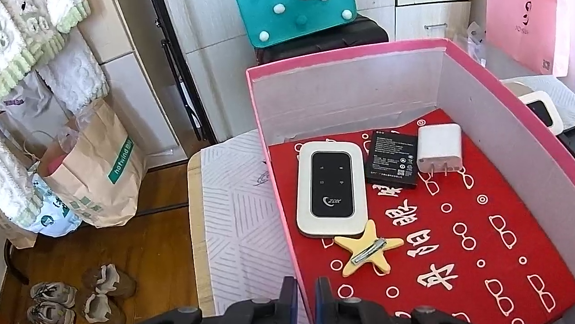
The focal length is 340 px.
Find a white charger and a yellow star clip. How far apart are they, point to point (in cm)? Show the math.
White charger: pixel (439, 142), depth: about 28.7 cm
Yellow star clip: pixel (369, 248), depth: about 25.5 cm
Gap across the image: about 11.7 cm
Depth gap = 28.7 - 25.5 = 3.2 cm
Total distance = sqrt(gap across the image^2 + depth gap^2) = sqrt(11.7^2 + 3.2^2) = 12.1 cm
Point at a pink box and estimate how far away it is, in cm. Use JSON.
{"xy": [389, 84], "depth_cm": 31.5}
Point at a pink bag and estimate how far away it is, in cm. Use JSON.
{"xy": [528, 22], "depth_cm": 70.2}
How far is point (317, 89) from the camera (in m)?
0.304
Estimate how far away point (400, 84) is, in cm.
31.9
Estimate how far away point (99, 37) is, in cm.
84.8
